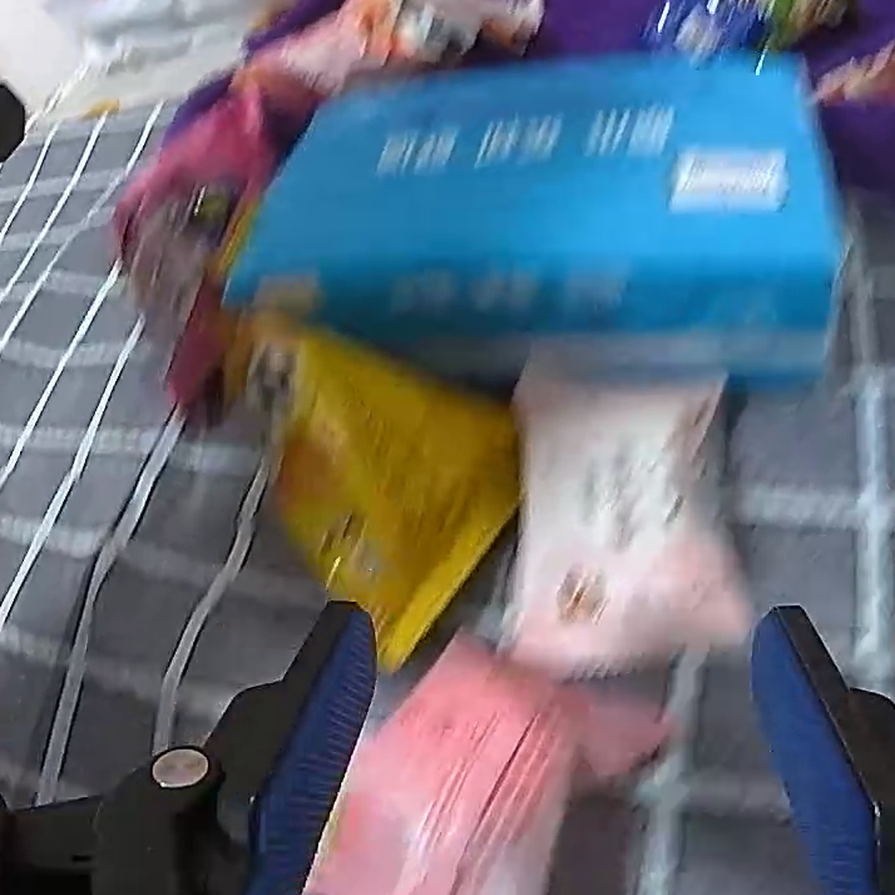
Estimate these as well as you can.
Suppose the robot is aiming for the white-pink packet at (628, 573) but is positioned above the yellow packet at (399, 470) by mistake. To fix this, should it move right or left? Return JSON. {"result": "right"}
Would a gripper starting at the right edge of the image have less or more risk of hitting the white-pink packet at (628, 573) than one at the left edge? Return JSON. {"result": "more"}
